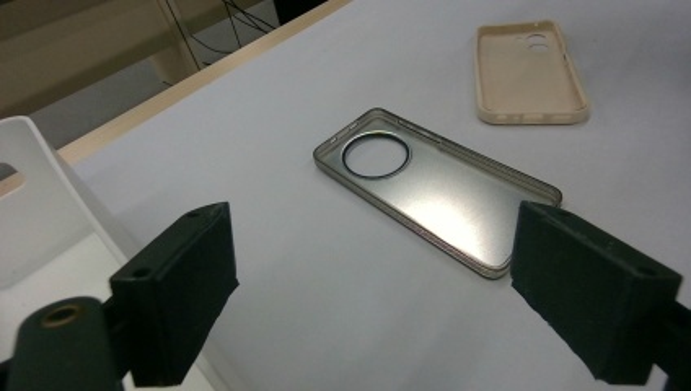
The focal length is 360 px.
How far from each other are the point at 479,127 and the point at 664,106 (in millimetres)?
139

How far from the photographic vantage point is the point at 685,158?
9.35 inches

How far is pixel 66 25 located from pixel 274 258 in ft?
5.166

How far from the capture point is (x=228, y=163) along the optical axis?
315 millimetres

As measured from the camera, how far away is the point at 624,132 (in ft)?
0.863

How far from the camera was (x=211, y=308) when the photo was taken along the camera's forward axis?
8.3cm

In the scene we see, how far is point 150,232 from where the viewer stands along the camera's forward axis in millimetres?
269

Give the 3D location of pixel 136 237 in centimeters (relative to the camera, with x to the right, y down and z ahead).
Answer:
(-15.9, 3.1, 26.7)

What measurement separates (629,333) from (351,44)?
0.439 meters

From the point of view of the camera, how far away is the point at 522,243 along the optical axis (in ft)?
0.311

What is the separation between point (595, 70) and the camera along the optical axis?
320 millimetres

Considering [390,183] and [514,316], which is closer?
[514,316]

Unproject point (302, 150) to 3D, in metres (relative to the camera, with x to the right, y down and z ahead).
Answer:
(-0.038, -0.040, 0.311)

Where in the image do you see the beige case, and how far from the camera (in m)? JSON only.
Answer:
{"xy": [528, 77], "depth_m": 0.330}

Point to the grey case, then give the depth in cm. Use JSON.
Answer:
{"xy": [435, 191], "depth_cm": 25.3}

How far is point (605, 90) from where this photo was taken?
0.300 m

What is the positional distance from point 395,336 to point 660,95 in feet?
0.964

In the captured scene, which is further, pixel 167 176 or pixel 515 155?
pixel 167 176
